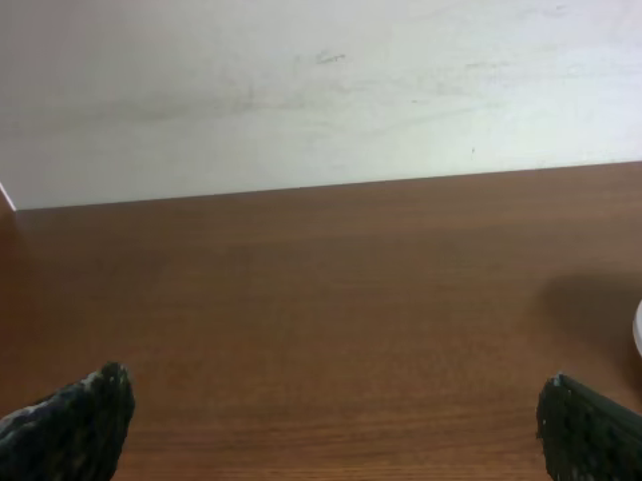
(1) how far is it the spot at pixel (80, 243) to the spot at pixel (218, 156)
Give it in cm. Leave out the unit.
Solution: 21.3
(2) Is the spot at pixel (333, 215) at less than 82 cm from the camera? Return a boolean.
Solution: True
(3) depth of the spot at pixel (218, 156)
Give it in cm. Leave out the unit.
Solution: 63.5
